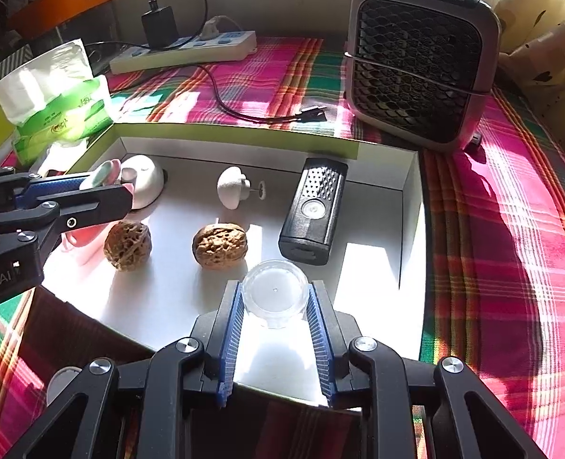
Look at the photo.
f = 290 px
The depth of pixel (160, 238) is seven inches.
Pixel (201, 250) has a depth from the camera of six inches.
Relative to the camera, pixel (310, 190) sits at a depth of six inches.
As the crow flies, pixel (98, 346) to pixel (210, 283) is three inches.
